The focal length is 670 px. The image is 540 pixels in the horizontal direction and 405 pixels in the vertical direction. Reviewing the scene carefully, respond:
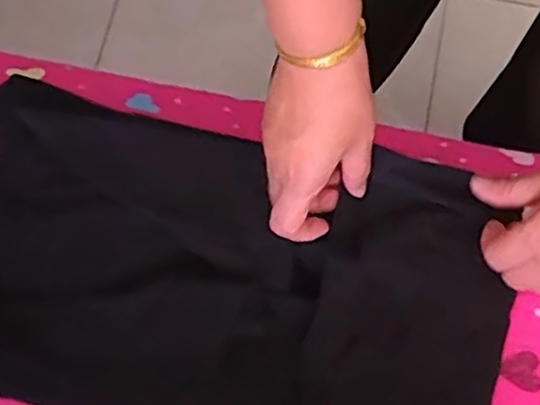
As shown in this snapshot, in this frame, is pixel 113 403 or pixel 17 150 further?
pixel 17 150

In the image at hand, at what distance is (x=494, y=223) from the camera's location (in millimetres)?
481

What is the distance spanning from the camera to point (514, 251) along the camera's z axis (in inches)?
17.01

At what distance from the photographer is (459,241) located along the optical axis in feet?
1.59

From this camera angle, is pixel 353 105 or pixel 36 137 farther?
pixel 36 137

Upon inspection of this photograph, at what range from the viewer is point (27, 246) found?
0.52 m

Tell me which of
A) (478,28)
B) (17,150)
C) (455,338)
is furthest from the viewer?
(478,28)

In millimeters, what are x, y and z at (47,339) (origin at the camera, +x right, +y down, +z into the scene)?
(-167, 103, 495)

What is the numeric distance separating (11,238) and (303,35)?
280 mm

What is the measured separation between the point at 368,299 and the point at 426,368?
2.50 inches

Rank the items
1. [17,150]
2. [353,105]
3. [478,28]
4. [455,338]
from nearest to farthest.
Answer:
[353,105] < [455,338] < [17,150] < [478,28]

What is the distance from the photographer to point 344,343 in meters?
0.47

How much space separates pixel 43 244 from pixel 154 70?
0.59m

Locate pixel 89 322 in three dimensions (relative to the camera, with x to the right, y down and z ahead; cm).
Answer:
(-13.5, 9.0, 49.6)

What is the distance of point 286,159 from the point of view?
43.8 cm

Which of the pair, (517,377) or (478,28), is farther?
(478,28)

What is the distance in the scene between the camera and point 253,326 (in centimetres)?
47.8

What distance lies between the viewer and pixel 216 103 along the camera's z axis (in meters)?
0.62

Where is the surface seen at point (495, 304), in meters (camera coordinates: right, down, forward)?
(0.164, 0.074, 0.479)

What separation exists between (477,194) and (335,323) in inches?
5.28

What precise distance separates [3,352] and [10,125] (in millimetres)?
180

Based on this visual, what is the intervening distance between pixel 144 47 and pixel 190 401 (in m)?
0.73

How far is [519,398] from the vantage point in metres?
0.50
